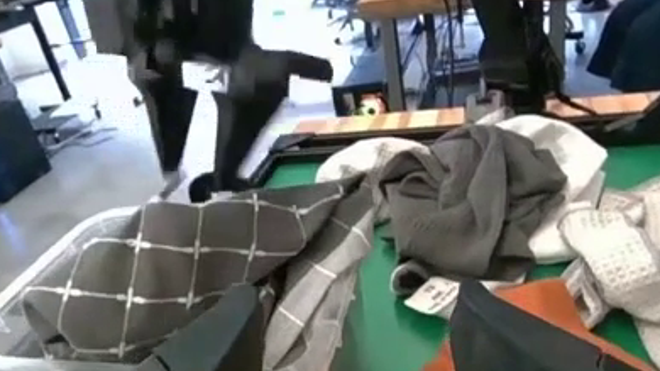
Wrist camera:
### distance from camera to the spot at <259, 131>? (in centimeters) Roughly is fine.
36 cm

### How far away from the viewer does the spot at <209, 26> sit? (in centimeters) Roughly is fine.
34 cm

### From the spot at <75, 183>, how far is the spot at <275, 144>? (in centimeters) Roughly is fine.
291 cm

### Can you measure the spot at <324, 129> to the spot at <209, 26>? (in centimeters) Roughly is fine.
62 cm

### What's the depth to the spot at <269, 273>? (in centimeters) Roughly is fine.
31 cm

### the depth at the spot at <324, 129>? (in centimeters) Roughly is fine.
95 cm

